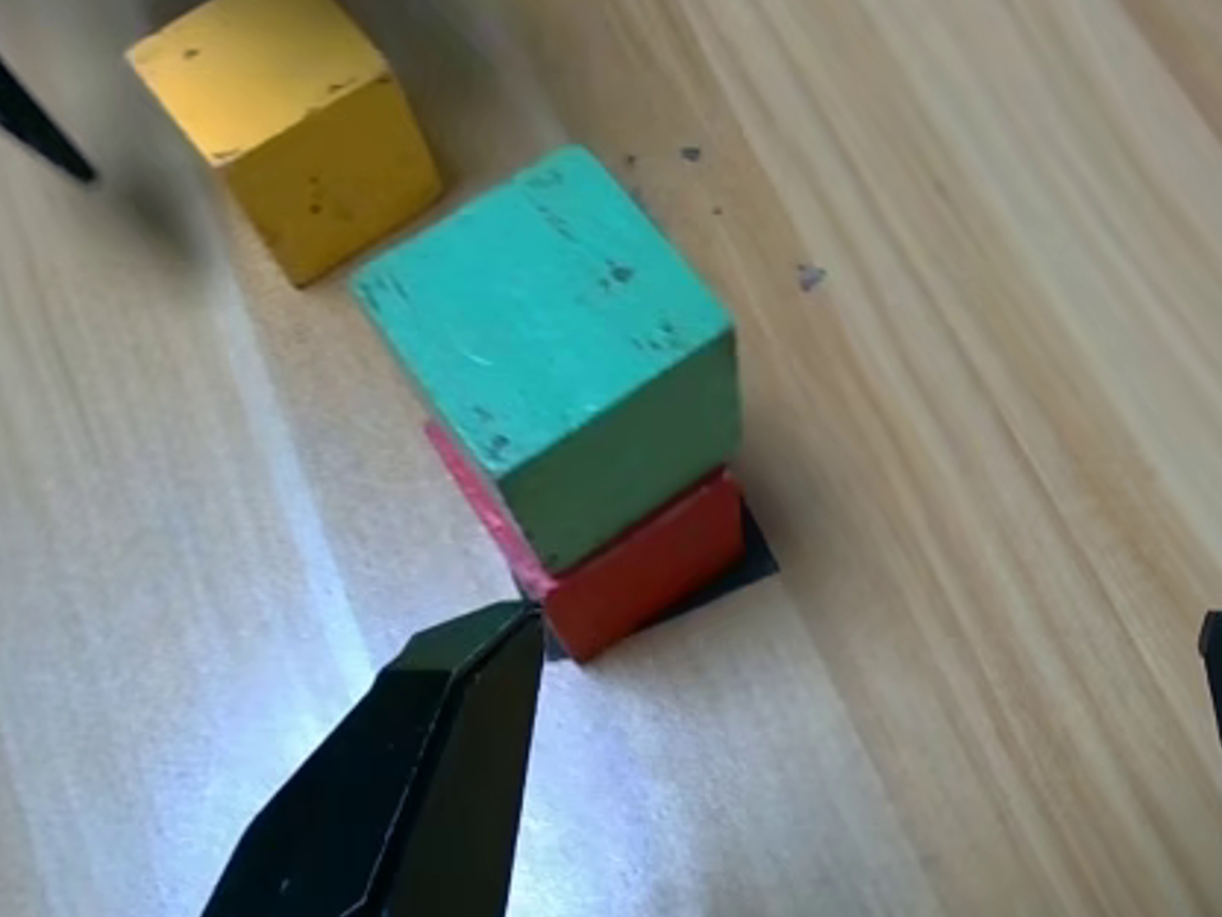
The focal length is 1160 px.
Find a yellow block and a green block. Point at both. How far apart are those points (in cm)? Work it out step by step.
Yellow block: at (268, 74), depth ≈ 23.1 cm
Green block: at (562, 339), depth ≈ 16.1 cm
Gap in the image plane ≈ 10.0 cm
Depth gap = 23.1 - 16.1 = 7.0 cm
Total distance = sqrt(gap in the image plane^2 + depth gap^2) = sqrt(10.0^2 + 7.0^2) = 12.2 cm
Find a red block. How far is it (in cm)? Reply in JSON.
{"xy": [685, 545], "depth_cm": 21.0}
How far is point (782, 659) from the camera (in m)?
0.22
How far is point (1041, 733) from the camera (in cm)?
21.7
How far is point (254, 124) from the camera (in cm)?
22.6
